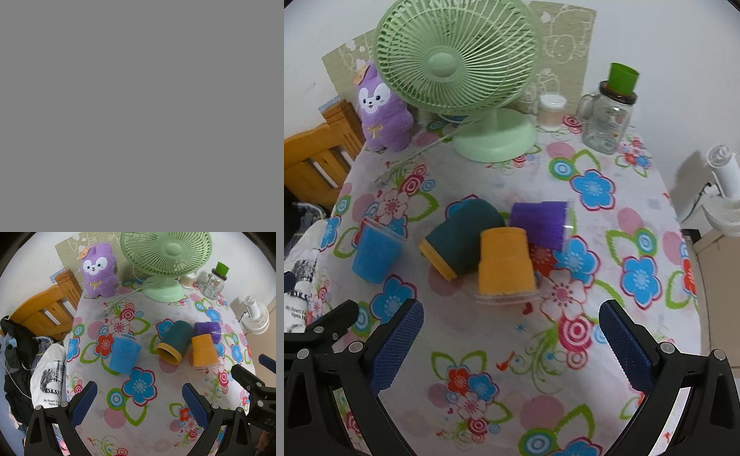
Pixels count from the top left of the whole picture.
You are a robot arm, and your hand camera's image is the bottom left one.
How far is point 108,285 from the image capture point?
1.029 ft

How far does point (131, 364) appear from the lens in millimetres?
233

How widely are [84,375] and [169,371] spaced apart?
22.9 centimetres

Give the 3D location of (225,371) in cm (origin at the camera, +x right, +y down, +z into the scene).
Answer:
(27.5, 6.1, 25.0)

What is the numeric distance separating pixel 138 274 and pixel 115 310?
22.1 cm

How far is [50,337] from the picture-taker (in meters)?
0.59

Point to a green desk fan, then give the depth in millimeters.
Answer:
[164, 266], 184 millimeters

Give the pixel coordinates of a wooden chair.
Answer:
[43,309]

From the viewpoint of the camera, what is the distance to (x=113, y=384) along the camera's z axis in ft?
0.83

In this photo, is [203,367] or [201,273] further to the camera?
[201,273]

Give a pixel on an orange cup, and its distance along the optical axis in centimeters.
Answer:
[203, 350], 21.4 centimeters

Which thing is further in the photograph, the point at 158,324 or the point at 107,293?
the point at 107,293

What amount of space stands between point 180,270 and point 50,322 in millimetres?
755

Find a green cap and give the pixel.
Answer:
(222,269)

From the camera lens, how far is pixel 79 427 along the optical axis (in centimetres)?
20.8

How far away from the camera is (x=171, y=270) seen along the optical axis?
0.19 m

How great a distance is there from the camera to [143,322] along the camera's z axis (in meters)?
0.31

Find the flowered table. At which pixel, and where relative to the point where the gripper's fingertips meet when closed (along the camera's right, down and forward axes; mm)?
[138, 404], offset (-2, 92, 104)

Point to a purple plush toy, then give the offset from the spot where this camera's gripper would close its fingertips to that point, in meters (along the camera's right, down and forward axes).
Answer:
(99, 275), offset (-0.133, -0.293, 0.139)

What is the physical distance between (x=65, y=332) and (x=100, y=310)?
48.4cm

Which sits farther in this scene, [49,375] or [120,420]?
[49,375]

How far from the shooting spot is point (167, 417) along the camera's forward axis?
220 mm

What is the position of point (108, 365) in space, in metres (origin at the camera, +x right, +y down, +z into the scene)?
(-0.081, 0.037, 0.270)
